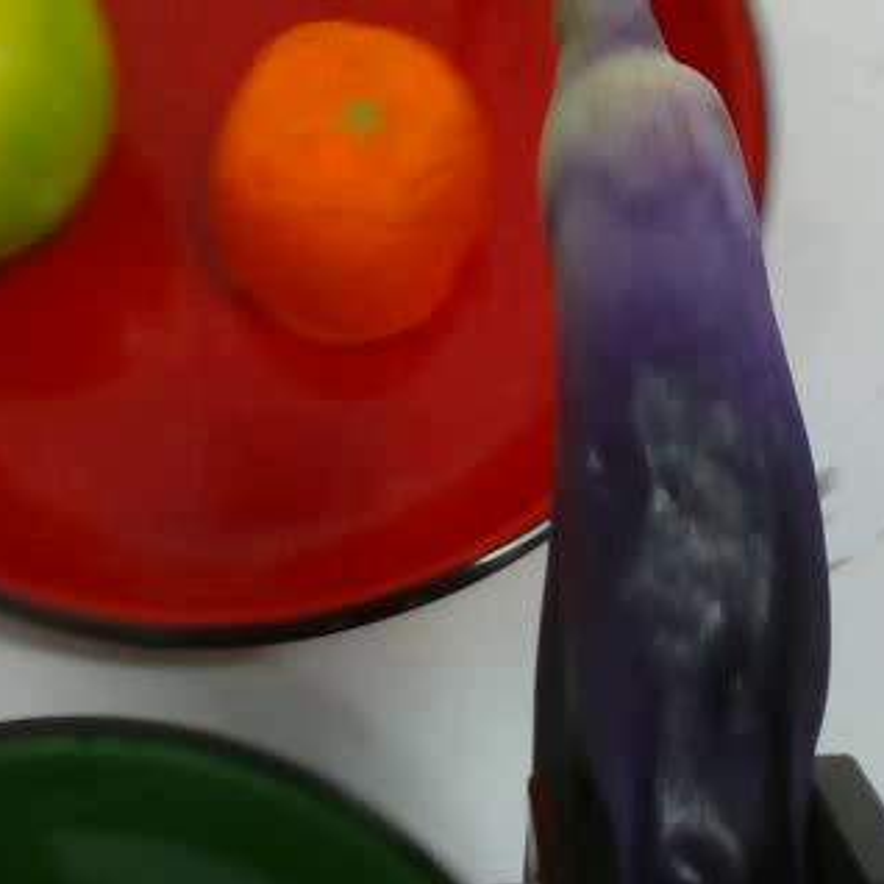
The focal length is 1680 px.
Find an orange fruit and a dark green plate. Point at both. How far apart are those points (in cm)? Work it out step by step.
Orange fruit: at (354, 168), depth ≈ 35.3 cm
Dark green plate: at (126, 874), depth ≈ 36.3 cm
Offset across the image ≈ 15.7 cm
Depth offset = 36.3 - 35.3 = 1.0 cm
Straight-line distance = sqrt(offset across the image^2 + depth offset^2) = sqrt(15.7^2 + 1.0^2) = 15.7 cm
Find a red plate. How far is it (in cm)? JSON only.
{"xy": [93, 443], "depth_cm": 39.0}
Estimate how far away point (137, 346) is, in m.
0.397
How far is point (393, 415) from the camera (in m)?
0.390
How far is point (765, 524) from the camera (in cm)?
17.2
